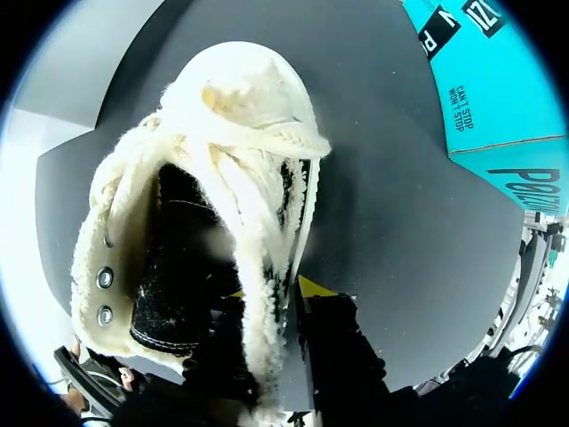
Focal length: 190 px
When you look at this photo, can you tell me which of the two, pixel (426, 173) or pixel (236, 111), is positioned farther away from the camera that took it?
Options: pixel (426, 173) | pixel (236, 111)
pixel (426, 173)

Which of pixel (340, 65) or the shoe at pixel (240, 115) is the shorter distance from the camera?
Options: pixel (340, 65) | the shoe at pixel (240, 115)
the shoe at pixel (240, 115)

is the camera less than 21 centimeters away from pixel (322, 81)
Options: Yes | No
Yes

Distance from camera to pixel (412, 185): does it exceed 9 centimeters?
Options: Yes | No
Yes

